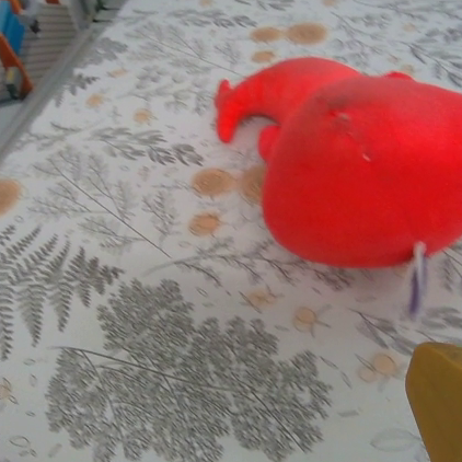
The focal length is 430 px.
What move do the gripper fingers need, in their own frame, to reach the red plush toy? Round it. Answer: 8 centimetres to the right, 0 centimetres up and 12 centimetres forward
